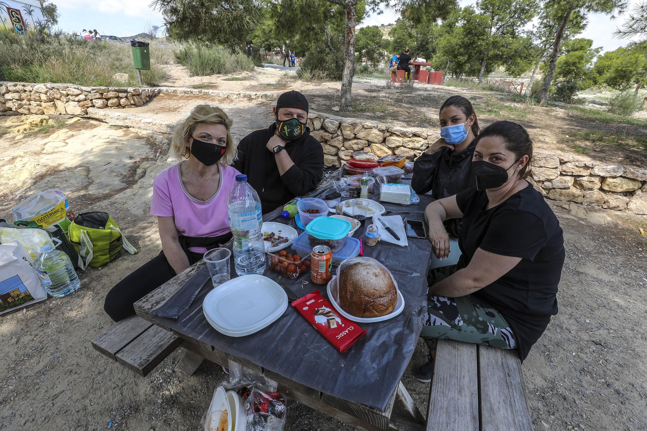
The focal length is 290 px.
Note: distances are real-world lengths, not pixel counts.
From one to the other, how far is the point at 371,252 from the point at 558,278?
1.15 meters

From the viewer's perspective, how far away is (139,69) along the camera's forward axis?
36.4 feet

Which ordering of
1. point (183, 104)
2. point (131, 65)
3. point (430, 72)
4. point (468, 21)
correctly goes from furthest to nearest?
point (468, 21) > point (430, 72) > point (131, 65) > point (183, 104)

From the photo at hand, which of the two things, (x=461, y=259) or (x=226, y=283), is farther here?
(x=461, y=259)

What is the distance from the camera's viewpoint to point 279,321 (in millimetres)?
1334

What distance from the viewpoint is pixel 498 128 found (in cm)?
179

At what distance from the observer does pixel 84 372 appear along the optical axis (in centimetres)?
232

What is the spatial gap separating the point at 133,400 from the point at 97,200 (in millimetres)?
4329

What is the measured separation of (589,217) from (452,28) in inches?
1349

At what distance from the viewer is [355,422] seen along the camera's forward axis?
4.91 feet

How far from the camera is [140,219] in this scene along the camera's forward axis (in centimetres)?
461

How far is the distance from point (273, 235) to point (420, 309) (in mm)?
1058

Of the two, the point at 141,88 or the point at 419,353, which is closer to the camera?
the point at 419,353

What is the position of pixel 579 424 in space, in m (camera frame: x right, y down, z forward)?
(1.85, 1.51, 2.08)

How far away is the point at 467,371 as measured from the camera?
1591 mm

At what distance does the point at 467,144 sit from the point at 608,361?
233cm

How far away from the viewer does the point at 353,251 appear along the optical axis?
1.81 metres

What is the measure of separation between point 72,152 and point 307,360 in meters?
8.63

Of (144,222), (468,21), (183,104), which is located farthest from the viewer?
(468,21)

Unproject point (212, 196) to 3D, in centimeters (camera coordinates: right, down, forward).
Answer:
(-90, -15, 232)

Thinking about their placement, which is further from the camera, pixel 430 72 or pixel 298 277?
pixel 430 72

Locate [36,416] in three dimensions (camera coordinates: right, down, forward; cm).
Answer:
(-200, 141, 201)

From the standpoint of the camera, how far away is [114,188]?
5.57 m
